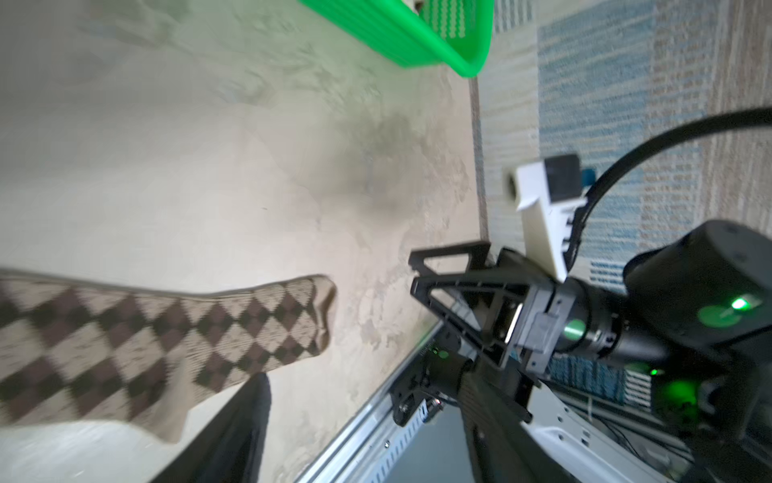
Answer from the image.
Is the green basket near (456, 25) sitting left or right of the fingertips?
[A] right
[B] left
A
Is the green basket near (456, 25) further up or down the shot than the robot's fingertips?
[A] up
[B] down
A
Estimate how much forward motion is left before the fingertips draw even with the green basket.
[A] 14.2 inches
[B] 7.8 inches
A
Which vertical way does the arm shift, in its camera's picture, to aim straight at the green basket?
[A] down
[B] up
B
